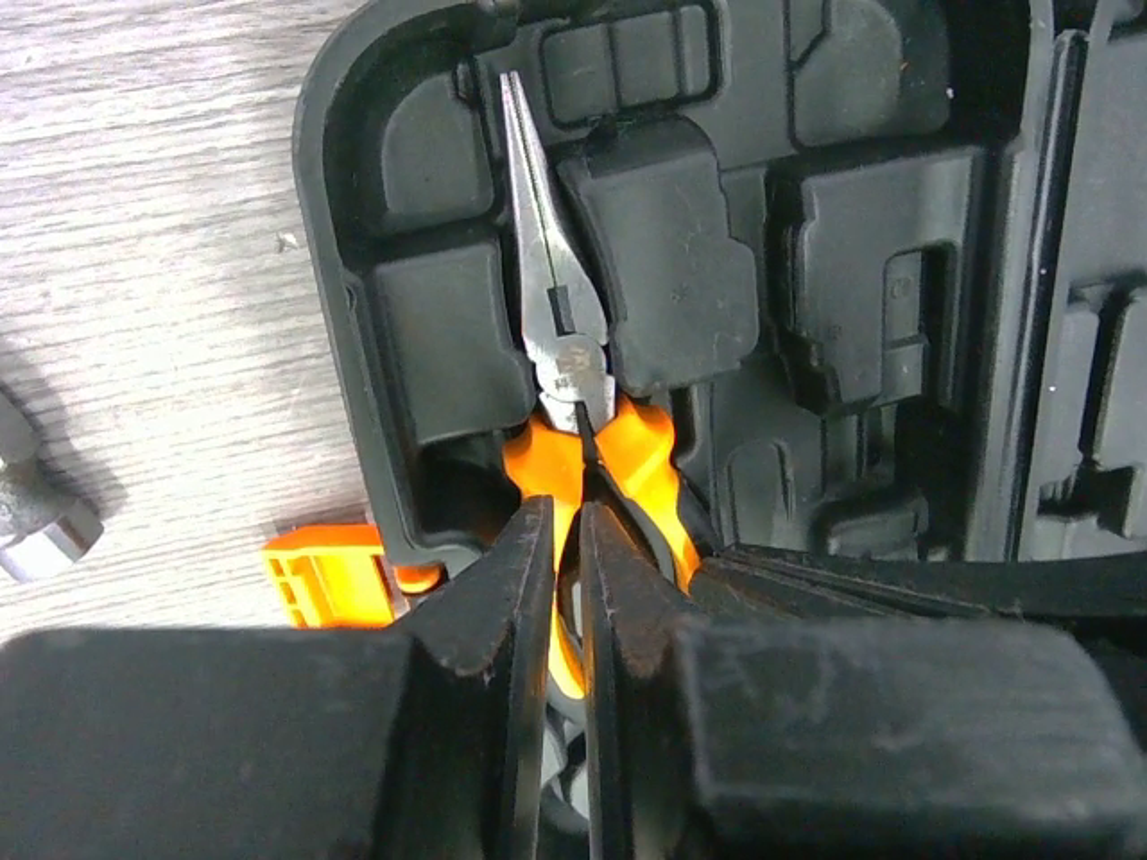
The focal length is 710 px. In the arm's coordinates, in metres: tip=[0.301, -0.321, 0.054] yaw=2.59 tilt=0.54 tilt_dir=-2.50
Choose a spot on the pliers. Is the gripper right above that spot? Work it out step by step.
Pliers: pixel (586, 425)
Going straight down, the gripper lands at: (555, 493)
Offset right in the picture ≈ 0.007 m
Offset up in the picture ≈ 0.015 m
Picture right, in the arm's axes = (cos(yaw), sin(yaw)) = (cos(2.59), sin(2.59)) = (-0.852, 0.524)
Picture up, in the arm's axes = (-sin(yaw), cos(yaw)) = (-0.524, -0.852)
Move = offset right × picture right + offset up × picture up = 0.007 × (-0.852, 0.524) + 0.015 × (-0.524, -0.852) = (-0.014, -0.009) m
Target = tip + move = (0.301, -0.321) + (-0.014, -0.009) = (0.287, -0.330) m
Length of the move = √((-0.014)² + (-0.009)²) = 0.017 m
Lined up (within 0.02 m)? 0.017 < 0.02, so yes
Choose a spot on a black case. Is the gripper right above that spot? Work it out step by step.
Black case: pixel (862, 214)
Going straight down, the gripper lands at: (555, 493)
Offset right in the picture ≈ 0.064 m
Offset up in the picture ≈ 0.060 m
Picture right, in the arm's axes = (cos(yaw), sin(yaw)) = (cos(2.59), sin(2.59)) = (-0.852, 0.524)
Picture up, in the arm's axes = (-sin(yaw), cos(yaw)) = (-0.524, -0.852)
Move = offset right × picture right + offset up × picture up = 0.064 × (-0.852, 0.524) + 0.060 × (-0.524, -0.852) = (-0.086, -0.018) m
Target = tip + move = (0.301, -0.321) + (-0.086, -0.018) = (0.215, -0.339) m
Length of the move = √((-0.086)² + (-0.018)²) = 0.088 m
Lined up (within 0.02 m)? 0.088 ≥ 0.02, so no
